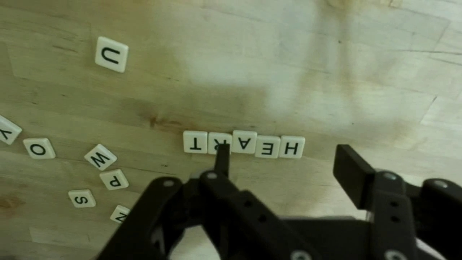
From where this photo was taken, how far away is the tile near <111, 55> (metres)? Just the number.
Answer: 0.172
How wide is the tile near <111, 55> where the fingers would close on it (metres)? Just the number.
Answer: 0.020
